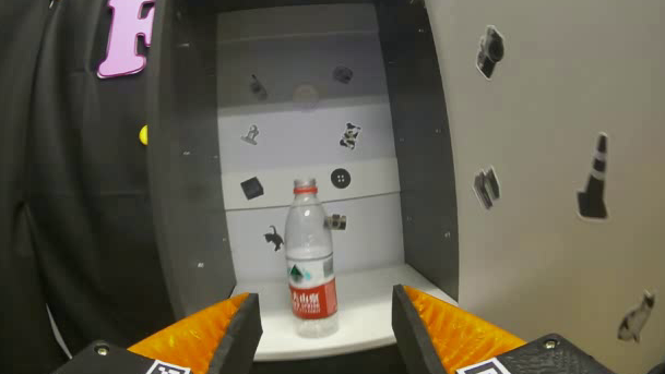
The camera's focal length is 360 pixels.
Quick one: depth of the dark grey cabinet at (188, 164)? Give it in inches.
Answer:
~19.1 inches
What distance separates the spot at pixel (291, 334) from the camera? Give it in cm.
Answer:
~43.8 centimetres
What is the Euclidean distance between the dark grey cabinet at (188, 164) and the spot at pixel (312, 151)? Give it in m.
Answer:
~0.280 metres
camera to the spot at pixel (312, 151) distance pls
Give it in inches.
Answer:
~27.5 inches
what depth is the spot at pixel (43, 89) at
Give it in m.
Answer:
~0.770 metres
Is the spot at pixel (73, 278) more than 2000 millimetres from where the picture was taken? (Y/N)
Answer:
N
